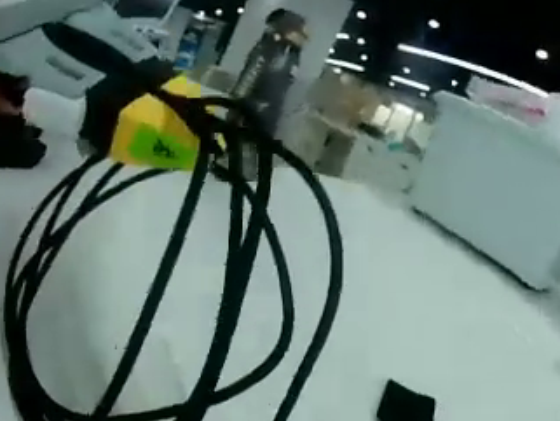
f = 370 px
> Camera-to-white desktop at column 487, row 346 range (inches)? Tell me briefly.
11.9 inches or so.
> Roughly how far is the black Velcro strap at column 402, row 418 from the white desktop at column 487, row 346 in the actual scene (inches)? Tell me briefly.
Straight line: 7.3 inches.
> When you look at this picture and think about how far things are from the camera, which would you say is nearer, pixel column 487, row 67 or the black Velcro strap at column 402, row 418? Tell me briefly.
It's the black Velcro strap at column 402, row 418.
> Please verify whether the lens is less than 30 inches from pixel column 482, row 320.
yes
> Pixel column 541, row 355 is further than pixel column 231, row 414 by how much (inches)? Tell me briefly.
The gap is 6.7 inches.
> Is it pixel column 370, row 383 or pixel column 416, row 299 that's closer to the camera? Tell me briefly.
That's pixel column 370, row 383.
